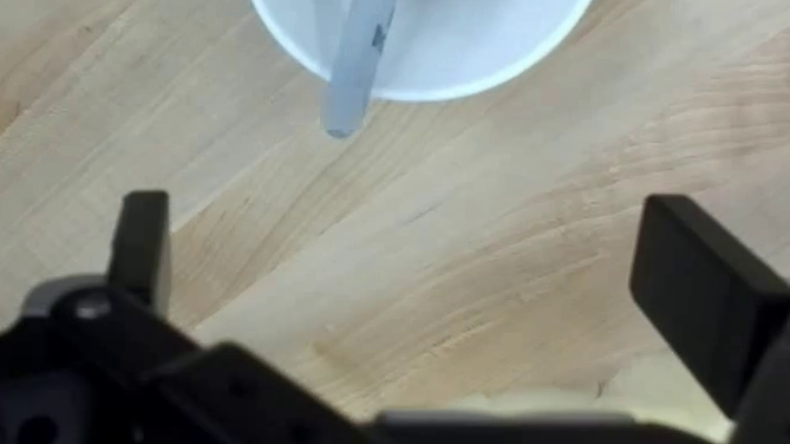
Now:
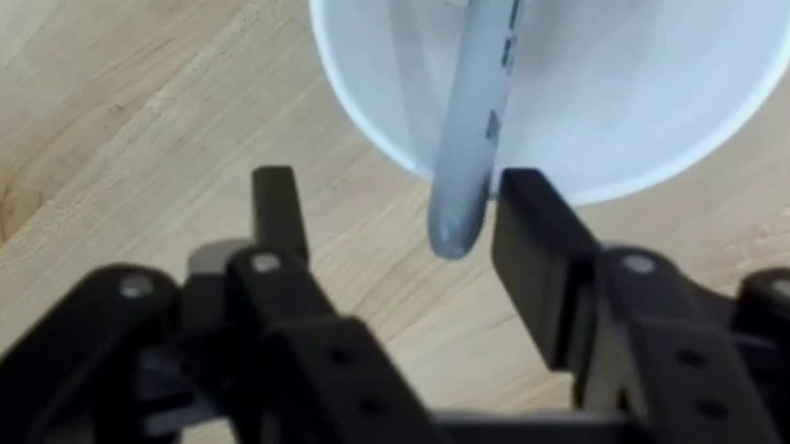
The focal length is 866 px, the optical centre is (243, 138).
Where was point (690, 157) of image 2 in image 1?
[524, 62]
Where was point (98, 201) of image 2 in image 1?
[69, 111]
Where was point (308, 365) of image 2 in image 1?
on the gripper
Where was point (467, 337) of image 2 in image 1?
[385, 231]
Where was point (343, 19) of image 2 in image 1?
out of view
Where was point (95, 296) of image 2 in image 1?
on the gripper
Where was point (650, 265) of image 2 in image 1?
on the gripper
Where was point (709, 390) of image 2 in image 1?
on the gripper
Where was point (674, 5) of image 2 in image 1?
out of view
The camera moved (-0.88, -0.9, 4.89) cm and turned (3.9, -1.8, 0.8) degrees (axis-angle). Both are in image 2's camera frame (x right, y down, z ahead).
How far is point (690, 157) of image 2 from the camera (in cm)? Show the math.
Same point in image 1: (524, 62)
Lens distortion: small
Corrected for the turn = (524, 62) rotated by (-3.9, 1.8, -0.8) degrees = (553, 117)
Shift in x = 553 - 690 = -137 px
Pixels from centre = 553 - 243 = 310 px
Depth = (focal length · move right - pixels from centre · move ahead) / shift = (866 · (-0.88) - 310 · 4.89) / (-137) = (-762.08 - 1515.9) / (-137) = -2277.98 / (-137) = 16.6 cm
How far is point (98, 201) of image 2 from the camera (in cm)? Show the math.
Same point in image 1: (69, 111)
Lens distortion: small
Corrected for the turn = (69, 111) rotated by (-3.9, 1.8, -0.8) degrees = (97, 172)
Shift in y = 172 - 201 = -29 px
Pixels from centre = 172 - 138 = 34 px
Depth = (focal length · move down - pixels from centre · move ahead) / shift = (866 · (-0.9) - 34 · 4.89) / (-29) = (-779.4 - 166.26) / (-29) = -945.66 / (-29) = 32.6 cm
